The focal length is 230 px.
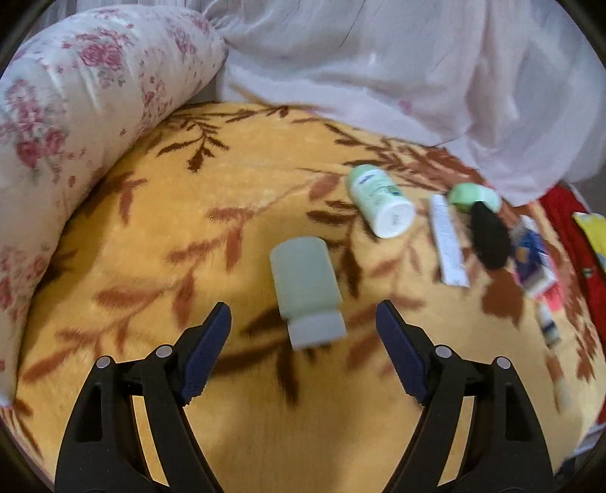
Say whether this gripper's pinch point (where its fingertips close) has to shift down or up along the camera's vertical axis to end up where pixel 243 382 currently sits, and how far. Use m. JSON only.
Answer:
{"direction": "down", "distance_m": 0.048}

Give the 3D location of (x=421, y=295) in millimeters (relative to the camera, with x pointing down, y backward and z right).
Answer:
(45, -191, 107)

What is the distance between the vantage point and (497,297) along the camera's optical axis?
20.2 cm

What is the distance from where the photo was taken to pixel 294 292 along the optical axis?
0.140 metres

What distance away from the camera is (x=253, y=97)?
1.341ft

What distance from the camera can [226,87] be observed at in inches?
16.23

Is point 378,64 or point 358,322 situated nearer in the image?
point 358,322

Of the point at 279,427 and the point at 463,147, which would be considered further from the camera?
the point at 463,147

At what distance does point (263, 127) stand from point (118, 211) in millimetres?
258

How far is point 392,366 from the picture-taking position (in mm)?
147

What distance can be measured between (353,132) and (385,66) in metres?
0.157

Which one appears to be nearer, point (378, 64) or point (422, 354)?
point (422, 354)

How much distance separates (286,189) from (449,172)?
0.323 m

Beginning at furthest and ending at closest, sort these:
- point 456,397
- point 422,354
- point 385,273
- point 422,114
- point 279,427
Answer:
point 422,114, point 385,273, point 279,427, point 422,354, point 456,397

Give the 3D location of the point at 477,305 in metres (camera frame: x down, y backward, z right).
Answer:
(0.063, -0.192, 0.184)

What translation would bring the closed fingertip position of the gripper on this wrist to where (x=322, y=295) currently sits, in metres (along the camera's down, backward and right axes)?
(-0.005, -0.008, 0.011)

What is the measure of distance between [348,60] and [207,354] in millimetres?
489

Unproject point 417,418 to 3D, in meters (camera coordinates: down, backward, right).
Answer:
(0.113, -0.108, 0.074)

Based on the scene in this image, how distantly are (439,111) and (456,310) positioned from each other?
14.75 inches

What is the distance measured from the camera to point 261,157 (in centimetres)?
28.5

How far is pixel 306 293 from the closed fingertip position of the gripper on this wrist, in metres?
0.010

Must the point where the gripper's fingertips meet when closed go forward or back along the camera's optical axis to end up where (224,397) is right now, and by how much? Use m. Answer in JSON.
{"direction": "back", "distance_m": 0.021}

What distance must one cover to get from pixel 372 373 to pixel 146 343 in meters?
0.157

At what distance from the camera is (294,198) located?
23.8 cm

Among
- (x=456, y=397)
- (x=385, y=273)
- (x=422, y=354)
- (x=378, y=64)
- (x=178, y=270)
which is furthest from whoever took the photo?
(x=378, y=64)

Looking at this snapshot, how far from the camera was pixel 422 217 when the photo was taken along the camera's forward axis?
0.255 metres

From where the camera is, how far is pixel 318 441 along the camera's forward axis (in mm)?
97
